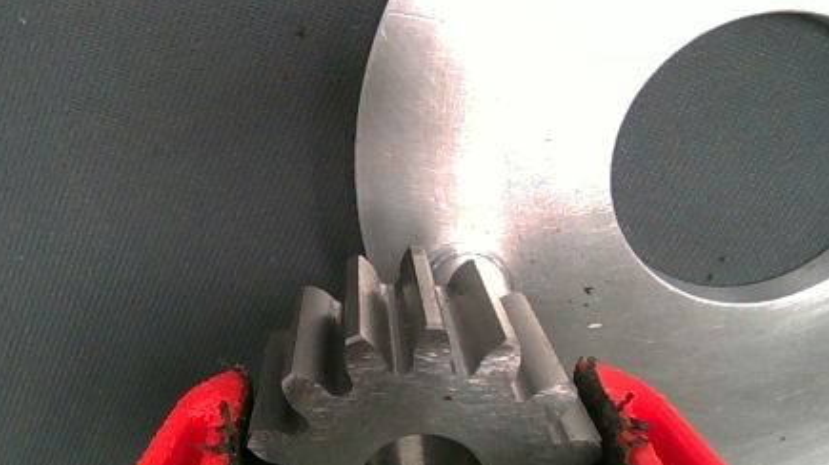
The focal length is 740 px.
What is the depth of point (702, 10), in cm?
11.7
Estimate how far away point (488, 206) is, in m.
0.129
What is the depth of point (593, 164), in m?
0.126
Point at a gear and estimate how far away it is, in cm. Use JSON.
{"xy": [422, 418], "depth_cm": 8.1}
